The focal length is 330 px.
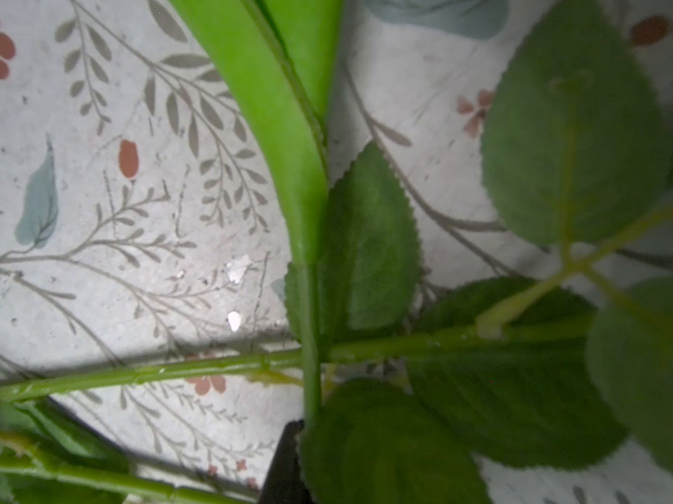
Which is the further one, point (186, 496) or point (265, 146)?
point (186, 496)

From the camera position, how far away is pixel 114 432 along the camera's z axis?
4.12 inches

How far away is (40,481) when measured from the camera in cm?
9.8

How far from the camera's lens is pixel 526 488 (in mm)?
100

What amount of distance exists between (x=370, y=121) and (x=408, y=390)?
0.222 feet

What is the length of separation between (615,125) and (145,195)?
0.118 meters

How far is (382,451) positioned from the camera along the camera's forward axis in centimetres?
7.2

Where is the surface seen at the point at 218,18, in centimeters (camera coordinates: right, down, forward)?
(-2.6, -4.8, 7.1)

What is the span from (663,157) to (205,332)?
0.122 metres

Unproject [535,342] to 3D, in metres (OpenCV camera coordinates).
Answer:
(0.049, 0.021, 0.086)

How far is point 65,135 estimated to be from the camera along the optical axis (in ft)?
0.287

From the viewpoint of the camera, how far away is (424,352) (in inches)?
3.45

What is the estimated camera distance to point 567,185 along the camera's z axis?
0.269ft

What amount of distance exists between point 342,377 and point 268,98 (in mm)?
70

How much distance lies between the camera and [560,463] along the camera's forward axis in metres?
0.095

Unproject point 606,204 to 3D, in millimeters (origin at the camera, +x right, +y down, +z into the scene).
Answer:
(63, -10, 83)

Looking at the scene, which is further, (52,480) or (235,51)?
(52,480)

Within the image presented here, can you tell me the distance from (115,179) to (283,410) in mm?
79

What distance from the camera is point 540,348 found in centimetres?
8.7
